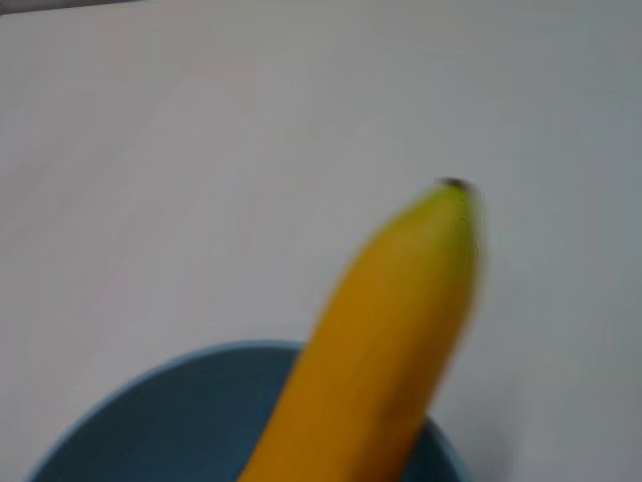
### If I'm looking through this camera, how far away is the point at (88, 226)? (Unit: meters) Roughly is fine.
0.40

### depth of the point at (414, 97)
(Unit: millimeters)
397

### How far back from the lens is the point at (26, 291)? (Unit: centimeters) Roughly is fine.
38

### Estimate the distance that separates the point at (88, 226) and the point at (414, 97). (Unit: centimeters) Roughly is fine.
23

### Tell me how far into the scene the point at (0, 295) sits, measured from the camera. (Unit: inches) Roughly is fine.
15

